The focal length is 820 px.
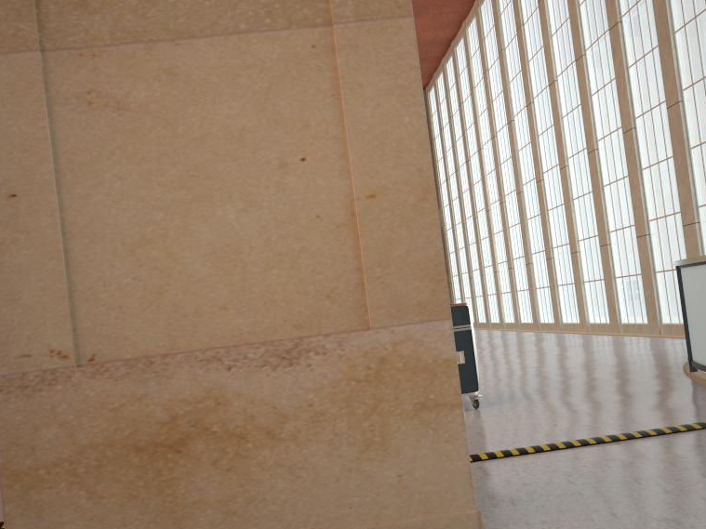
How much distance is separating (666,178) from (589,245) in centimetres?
724

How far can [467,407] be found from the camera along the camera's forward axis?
39.3ft

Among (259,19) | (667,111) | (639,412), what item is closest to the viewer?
(259,19)

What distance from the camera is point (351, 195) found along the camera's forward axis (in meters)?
5.55

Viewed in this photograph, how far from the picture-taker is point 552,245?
1430 inches

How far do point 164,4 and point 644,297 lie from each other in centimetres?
2479

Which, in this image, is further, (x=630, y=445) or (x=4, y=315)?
(x=630, y=445)

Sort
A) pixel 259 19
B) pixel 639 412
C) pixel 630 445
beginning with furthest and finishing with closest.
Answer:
pixel 639 412 > pixel 630 445 > pixel 259 19

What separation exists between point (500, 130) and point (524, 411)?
33423 mm

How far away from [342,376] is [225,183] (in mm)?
1498

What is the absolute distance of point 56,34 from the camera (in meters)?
5.48

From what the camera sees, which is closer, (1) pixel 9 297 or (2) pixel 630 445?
(1) pixel 9 297

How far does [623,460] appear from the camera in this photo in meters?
7.12

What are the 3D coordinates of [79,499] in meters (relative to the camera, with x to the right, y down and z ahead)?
(-1.75, 1.51, 5.25)

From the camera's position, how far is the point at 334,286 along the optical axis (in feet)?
18.0

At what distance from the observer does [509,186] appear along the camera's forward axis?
42247 millimetres

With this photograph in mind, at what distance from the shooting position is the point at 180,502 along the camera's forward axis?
17.4 ft

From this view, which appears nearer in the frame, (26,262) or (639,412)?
(26,262)

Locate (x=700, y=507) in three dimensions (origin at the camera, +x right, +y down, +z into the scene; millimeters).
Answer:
(2325, 1622, 5407)

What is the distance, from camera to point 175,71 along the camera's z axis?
5522 millimetres

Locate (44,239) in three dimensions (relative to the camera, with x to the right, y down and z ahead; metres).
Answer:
(-1.99, -0.16, 5.35)

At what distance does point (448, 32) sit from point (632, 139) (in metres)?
24.2

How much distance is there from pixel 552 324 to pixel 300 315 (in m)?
33.4
